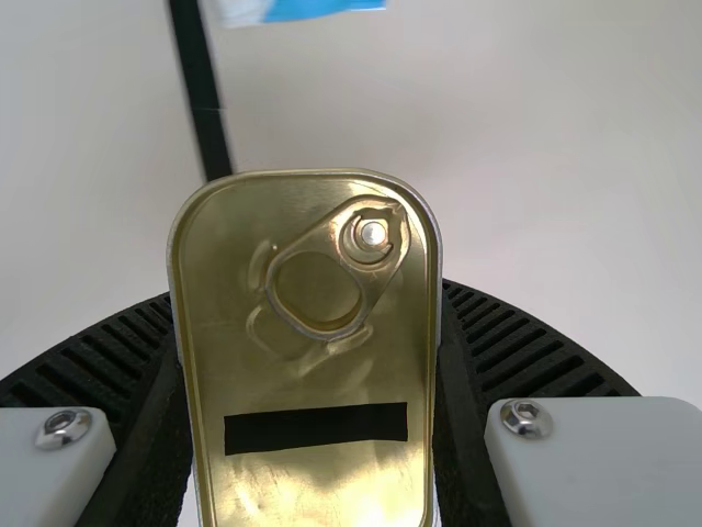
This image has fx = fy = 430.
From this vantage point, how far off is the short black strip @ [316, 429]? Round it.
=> About 4 inches from the camera.
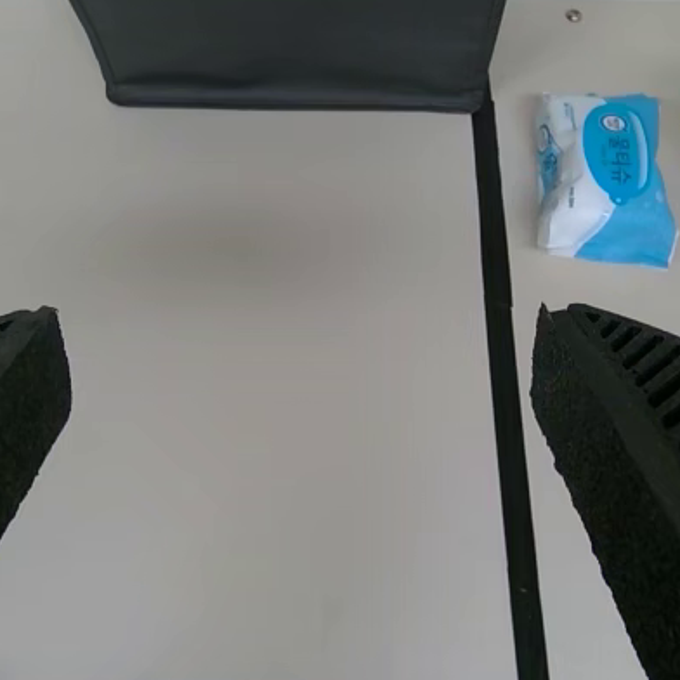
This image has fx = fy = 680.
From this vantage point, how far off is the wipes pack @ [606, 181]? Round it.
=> About 18 inches from the camera.
